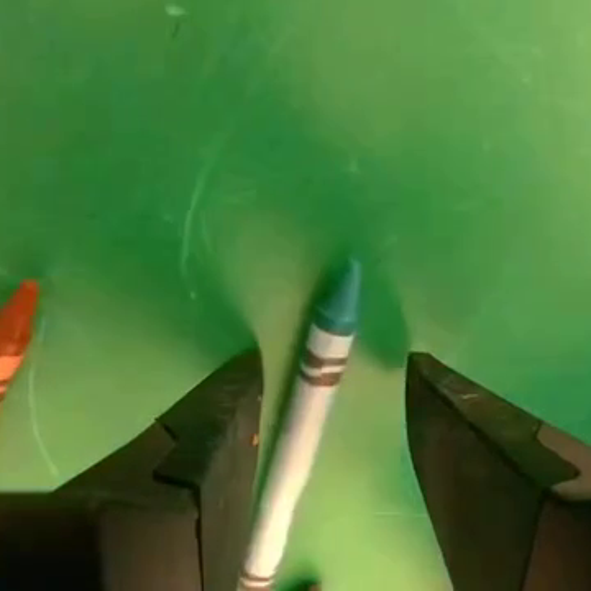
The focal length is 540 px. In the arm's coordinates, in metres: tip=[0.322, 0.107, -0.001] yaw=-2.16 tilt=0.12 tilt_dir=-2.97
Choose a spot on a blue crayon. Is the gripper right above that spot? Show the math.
Blue crayon: pixel (304, 412)
Going straight down, the gripper lands at: (344, 381)
Gap right in the picture ≈ -0.009 m
Gap up in the picture ≈ -0.003 m
Picture right, in the arm's axes = (cos(yaw), sin(yaw)) = (cos(-2.16), sin(-2.16)) = (-0.556, -0.831)
Picture up, in the arm's axes = (-sin(yaw), cos(yaw)) = (0.831, -0.556)
Move = gap right × picture right + gap up × picture up = -0.009 × (-0.556, -0.831) + (-0.003) × (0.831, -0.556) = (0.003, 0.009) m
Goal = tip + move = (0.322, 0.107) + (0.003, 0.009) = (0.325, 0.116) m
Distance to move = √(0.003² + 0.009²) = 0.009 m
Lined up (within 0.02 m)? 0.009 < 0.02, so yes
